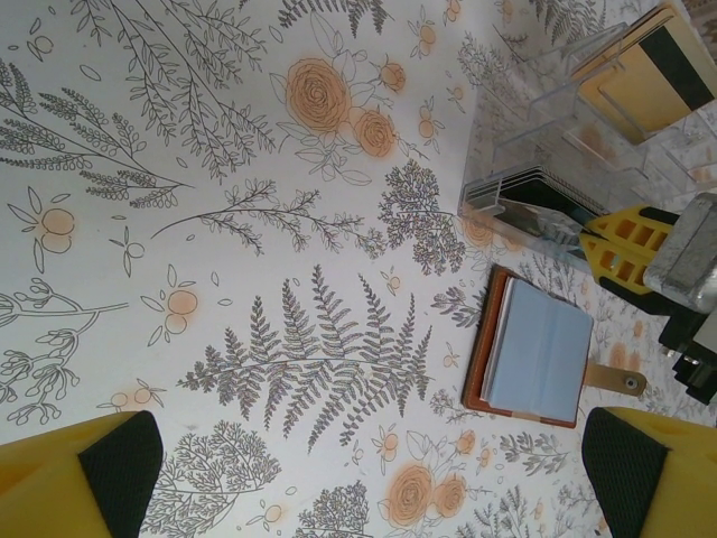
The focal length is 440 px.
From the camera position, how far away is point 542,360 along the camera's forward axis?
34.8 cm

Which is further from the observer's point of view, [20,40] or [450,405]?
[450,405]

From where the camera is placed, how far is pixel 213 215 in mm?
205

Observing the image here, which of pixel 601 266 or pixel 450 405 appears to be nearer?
pixel 601 266

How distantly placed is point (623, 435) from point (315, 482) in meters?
0.20

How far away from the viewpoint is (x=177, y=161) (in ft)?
0.64

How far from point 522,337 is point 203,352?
0.772 feet

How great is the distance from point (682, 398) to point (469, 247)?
18.26 inches

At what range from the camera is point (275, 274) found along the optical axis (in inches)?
8.84

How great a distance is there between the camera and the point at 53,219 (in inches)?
6.64

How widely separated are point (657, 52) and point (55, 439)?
309 mm

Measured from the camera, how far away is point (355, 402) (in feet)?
0.84

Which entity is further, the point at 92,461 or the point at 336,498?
the point at 336,498

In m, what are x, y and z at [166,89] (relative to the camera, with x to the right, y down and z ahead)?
(-0.087, -0.080, 0.191)

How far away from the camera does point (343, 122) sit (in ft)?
0.81

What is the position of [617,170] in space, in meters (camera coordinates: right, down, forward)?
(0.181, -0.070, 0.307)

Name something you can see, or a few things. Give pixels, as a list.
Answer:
- clear box (561, 157)

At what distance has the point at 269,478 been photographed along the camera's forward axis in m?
0.23
